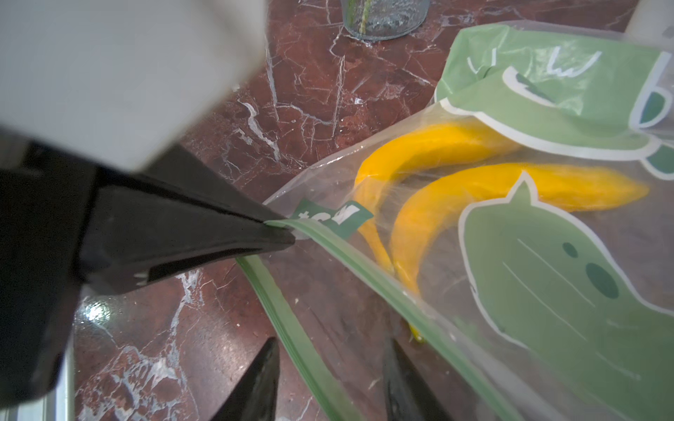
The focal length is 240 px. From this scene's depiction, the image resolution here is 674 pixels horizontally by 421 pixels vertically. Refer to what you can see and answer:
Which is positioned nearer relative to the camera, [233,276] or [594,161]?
[594,161]

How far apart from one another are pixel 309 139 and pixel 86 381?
10.73 inches

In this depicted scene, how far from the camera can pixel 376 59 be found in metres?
0.311

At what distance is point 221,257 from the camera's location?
11.4cm

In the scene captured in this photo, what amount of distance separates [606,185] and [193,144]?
0.379 meters

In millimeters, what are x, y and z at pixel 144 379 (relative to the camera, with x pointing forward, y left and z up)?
(179, 140, -119)

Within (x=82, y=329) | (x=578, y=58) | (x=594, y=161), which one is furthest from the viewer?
(x=82, y=329)

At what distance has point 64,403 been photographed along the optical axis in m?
0.180

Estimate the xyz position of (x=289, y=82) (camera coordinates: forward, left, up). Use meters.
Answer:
(0.318, 0.053, 0.163)

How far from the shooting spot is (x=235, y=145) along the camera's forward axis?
279 millimetres

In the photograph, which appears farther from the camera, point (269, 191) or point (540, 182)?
point (269, 191)

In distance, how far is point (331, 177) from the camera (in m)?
0.235

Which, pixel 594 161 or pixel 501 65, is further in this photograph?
pixel 501 65

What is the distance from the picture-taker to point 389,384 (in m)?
0.088

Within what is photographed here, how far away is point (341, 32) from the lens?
0.353 m

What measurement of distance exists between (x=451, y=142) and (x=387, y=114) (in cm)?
10.3

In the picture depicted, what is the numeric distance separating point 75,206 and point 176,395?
0.567 ft

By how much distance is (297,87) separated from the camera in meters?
0.310

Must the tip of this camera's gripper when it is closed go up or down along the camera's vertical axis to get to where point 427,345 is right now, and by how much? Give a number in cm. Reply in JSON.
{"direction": "down", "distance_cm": 3.4}

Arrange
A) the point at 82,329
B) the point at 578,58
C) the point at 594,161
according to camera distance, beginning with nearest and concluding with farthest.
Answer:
the point at 594,161 → the point at 578,58 → the point at 82,329

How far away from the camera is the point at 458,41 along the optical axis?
8.37 inches

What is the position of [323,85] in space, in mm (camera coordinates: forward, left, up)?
(303, 8, 151)

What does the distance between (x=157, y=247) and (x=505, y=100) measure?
0.204m

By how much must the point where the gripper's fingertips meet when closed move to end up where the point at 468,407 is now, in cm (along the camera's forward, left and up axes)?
(4.9, -8.4, -6.0)

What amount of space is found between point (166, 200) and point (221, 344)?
0.146 m

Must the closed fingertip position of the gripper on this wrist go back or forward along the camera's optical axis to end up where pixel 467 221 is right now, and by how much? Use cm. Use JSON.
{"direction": "forward", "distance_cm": 6.9}

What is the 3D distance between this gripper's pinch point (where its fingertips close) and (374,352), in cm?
8.5
